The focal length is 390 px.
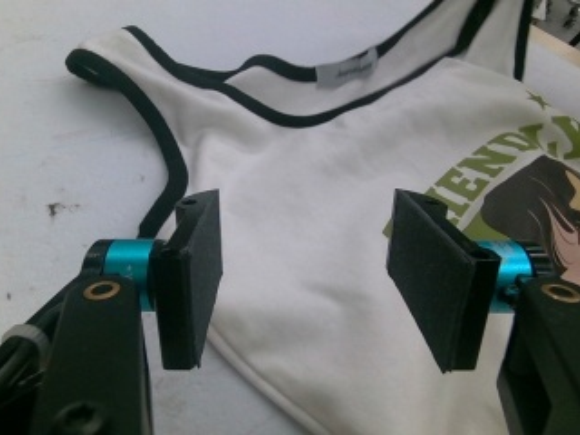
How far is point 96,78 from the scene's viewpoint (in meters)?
0.227

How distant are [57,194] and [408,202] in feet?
0.508

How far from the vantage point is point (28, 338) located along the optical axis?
0.064 metres

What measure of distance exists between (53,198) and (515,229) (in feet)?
0.744

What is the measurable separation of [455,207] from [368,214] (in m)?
0.049

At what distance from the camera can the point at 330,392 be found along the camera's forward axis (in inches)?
5.67

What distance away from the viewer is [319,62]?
30.8 cm

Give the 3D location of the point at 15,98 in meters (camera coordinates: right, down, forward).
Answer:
(-0.153, -0.066, 0.210)

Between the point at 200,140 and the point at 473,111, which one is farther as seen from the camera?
the point at 473,111

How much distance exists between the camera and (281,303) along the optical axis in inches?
6.43

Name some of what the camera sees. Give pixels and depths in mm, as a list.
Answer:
- white cloth (314, 173): 221 mm

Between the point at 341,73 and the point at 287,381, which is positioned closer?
the point at 287,381

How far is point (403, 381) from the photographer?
6.02 inches

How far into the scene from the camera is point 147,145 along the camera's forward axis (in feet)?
0.680

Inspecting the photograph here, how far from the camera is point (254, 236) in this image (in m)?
0.183

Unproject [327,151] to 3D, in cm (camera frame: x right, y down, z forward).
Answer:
(2.2, -3.9, 23.6)

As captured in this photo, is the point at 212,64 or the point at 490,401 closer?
the point at 490,401

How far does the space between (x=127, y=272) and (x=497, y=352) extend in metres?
0.154
